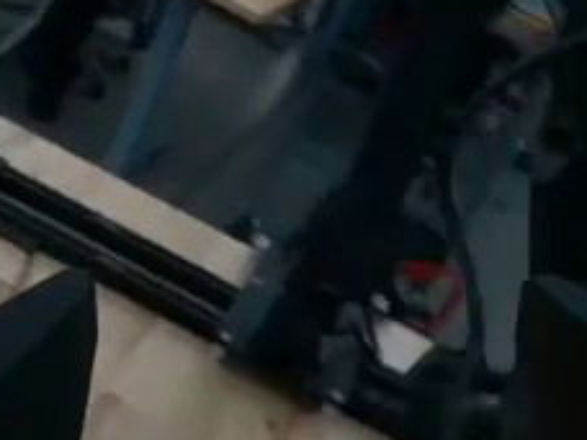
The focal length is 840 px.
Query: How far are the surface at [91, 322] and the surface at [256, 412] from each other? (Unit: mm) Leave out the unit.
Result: 602
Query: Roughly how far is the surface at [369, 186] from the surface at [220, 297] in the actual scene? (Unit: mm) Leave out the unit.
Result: 196
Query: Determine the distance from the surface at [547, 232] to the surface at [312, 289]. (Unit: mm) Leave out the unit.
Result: 317
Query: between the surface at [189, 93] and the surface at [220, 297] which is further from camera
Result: surface at [189, 93]
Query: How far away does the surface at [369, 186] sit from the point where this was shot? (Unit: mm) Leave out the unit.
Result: 661
